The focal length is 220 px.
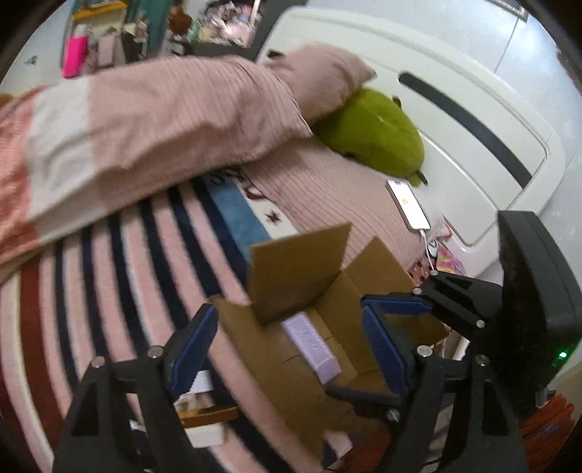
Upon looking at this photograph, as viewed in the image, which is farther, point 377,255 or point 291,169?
point 291,169

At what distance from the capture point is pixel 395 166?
514mm

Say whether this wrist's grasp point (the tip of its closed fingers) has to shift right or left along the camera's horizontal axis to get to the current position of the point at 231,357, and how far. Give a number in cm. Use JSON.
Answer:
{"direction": "left", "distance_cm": 8.0}

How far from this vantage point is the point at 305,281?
258 millimetres

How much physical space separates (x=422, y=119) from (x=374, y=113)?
0.199 meters

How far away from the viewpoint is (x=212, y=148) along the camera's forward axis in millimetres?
379

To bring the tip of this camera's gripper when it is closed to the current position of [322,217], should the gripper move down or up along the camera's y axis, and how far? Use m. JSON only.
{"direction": "up", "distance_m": 0.090}

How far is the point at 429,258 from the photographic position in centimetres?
51.8

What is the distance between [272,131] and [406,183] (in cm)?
38.3

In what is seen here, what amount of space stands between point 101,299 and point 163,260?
0.129 meters

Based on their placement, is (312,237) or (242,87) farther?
(242,87)

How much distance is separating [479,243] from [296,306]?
1.900ft

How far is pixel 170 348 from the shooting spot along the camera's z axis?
0.246 ft

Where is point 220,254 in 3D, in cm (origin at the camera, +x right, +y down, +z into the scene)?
(-11.9, 1.4, 37.2)

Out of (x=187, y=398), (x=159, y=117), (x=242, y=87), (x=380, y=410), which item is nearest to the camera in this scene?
(x=380, y=410)

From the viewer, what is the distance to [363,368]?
11.43 inches

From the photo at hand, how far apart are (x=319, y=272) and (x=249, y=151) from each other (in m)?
0.302

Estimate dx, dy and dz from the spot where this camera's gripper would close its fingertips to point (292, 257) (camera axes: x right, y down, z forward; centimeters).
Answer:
(0.3, -2.4, 9.1)

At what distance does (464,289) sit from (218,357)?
29.9 centimetres

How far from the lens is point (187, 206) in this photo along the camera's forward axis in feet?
1.356

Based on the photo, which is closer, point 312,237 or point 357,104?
point 312,237

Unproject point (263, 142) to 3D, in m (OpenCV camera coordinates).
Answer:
(-0.052, -0.208, 0.412)

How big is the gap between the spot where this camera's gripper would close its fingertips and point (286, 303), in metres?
0.156

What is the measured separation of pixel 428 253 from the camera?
0.530 metres

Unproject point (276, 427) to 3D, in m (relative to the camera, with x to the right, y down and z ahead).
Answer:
(-0.018, 0.241, 0.225)

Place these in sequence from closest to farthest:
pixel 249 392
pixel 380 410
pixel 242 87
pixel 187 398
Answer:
pixel 380 410 < pixel 187 398 < pixel 249 392 < pixel 242 87

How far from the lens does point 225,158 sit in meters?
0.413
